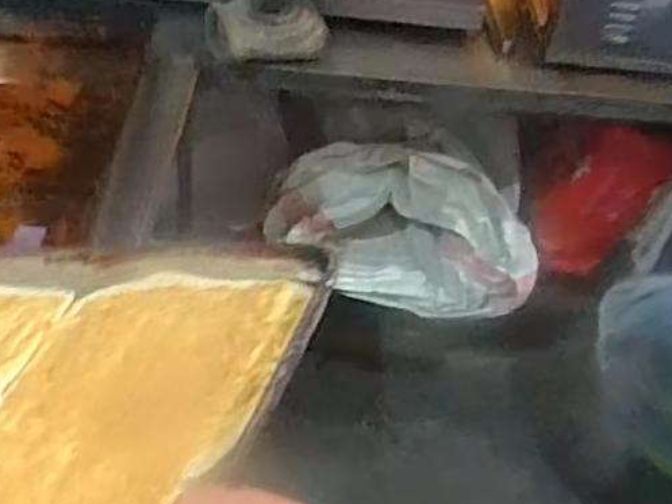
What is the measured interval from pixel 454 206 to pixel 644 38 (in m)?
0.463

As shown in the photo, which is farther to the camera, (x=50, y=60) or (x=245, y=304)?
(x=50, y=60)

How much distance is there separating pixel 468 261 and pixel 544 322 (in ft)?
0.968

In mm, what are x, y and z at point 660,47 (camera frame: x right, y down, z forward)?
(571, -360, 1453)

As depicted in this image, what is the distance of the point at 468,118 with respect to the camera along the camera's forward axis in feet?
5.559

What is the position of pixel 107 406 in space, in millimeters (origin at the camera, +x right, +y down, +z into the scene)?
(-138, 93, 508)

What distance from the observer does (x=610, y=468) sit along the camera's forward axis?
5.333 feet

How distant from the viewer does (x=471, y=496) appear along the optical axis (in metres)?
1.678

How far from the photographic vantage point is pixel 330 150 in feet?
5.509

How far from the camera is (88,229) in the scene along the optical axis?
991 millimetres

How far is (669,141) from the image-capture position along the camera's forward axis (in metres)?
1.630

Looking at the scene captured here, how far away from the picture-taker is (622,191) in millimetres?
1733

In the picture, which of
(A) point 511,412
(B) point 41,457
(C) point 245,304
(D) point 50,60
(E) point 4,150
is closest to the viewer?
(B) point 41,457

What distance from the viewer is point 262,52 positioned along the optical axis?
4.269 feet

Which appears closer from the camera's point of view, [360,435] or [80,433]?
[80,433]

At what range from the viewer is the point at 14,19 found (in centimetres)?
133.7

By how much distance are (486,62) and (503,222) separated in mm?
327

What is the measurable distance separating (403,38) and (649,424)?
0.874m

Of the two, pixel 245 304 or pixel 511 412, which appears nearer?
pixel 245 304

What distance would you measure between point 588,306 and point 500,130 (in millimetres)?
429

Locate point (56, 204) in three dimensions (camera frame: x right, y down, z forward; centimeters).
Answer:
(-34.4, -5.9, 102.4)

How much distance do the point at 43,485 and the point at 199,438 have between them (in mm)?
86

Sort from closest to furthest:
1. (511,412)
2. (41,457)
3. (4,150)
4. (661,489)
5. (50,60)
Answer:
1. (41,457)
2. (4,150)
3. (50,60)
4. (661,489)
5. (511,412)
